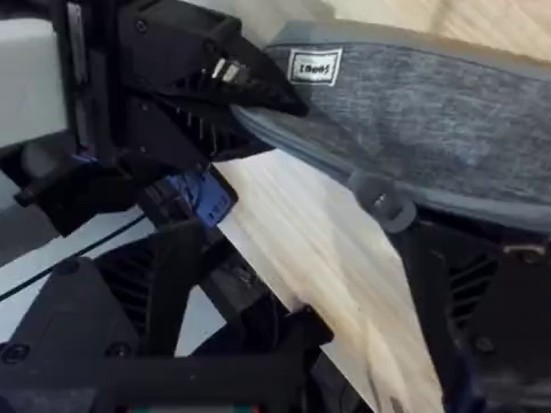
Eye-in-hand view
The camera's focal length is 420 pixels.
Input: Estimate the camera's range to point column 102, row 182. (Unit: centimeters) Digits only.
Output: 37.4
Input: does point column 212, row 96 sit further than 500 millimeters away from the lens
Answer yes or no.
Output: no
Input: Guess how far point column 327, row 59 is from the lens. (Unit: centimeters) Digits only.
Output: 23.7
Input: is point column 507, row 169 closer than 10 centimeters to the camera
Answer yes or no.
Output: no
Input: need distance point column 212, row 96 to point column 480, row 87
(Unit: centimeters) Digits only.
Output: 13.6
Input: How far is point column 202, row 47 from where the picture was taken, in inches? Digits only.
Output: 8.2
